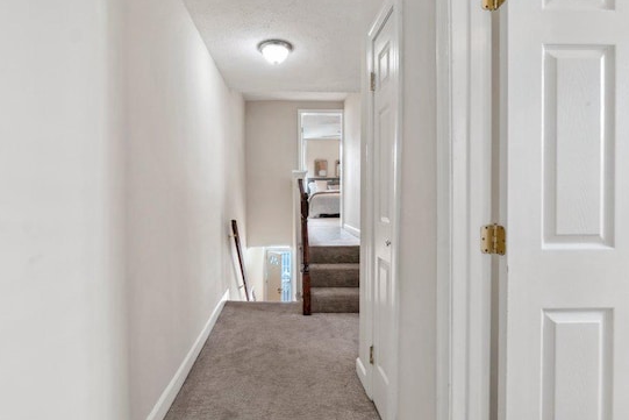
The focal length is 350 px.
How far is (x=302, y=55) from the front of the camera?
128 inches

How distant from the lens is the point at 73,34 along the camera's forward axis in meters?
1.04

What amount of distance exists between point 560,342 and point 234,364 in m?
1.95

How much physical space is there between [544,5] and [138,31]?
5.20 feet

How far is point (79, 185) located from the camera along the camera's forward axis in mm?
1074

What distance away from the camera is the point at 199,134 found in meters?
2.73

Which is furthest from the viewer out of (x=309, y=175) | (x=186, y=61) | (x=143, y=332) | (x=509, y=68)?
(x=309, y=175)

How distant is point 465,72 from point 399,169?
1.59 feet

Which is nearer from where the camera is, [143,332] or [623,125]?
[623,125]

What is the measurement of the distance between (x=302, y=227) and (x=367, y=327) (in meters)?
1.64

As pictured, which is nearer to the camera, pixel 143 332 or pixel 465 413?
pixel 465 413

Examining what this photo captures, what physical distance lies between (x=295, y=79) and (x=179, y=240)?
2.56 m

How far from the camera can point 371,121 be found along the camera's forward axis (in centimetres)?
199

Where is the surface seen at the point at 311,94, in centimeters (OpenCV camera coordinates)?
(-6, -185, 551)

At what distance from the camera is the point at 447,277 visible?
1140mm

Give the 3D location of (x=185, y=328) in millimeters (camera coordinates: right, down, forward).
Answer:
(-854, 781, 2249)

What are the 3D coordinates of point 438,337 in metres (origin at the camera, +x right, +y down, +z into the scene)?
(0.41, 0.42, 1.17)

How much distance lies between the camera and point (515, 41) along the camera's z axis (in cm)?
104

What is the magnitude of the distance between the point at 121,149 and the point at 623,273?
1.78 m

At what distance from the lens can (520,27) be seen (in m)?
1.04

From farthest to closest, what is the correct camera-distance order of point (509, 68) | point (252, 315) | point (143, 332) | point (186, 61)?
point (252, 315) → point (186, 61) → point (143, 332) → point (509, 68)

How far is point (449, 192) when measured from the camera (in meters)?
1.12

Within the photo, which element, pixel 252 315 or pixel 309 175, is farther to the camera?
pixel 309 175
